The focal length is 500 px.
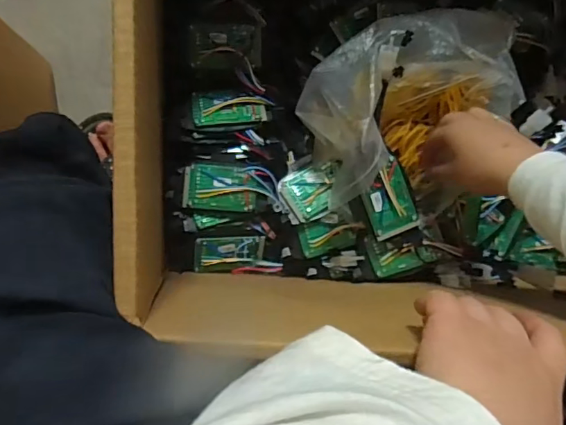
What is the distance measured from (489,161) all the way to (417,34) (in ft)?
0.471

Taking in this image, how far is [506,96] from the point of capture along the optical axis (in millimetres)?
530

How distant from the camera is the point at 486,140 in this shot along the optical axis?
42.9 centimetres

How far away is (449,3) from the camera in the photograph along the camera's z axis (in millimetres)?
564

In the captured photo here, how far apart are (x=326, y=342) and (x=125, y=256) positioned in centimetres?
11.8

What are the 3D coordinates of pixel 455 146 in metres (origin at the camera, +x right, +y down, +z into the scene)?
(0.152, -0.060, 0.444)

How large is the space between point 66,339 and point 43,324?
0.042 feet

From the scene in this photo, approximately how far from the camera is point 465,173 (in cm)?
44.6

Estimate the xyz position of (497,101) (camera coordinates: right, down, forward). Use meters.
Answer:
(0.233, -0.122, 0.543)

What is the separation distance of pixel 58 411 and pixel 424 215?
0.434 m

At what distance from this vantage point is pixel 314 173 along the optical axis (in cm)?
56.4

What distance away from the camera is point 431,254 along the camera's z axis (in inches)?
21.78

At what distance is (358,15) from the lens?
516 millimetres

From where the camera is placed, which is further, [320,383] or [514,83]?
[514,83]

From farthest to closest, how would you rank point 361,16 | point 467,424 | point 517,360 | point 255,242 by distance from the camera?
point 255,242, point 361,16, point 517,360, point 467,424

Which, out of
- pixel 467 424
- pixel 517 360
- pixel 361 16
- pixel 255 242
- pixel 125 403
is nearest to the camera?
pixel 467 424

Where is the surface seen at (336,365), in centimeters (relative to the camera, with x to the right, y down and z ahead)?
(2.6, 7.5, 25.2)

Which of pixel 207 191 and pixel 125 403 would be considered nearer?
pixel 125 403

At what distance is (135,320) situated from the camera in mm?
271

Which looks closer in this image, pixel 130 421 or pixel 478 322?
pixel 130 421

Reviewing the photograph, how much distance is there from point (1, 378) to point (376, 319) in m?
0.239

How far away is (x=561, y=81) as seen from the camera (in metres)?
0.621

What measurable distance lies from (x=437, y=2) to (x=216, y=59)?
0.262 metres
